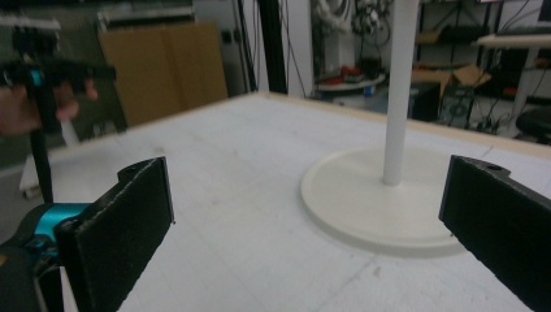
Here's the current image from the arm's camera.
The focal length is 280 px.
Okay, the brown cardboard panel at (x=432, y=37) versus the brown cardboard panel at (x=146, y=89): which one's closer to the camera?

The brown cardboard panel at (x=146, y=89).

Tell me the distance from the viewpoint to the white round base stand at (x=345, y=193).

~31.3 cm.

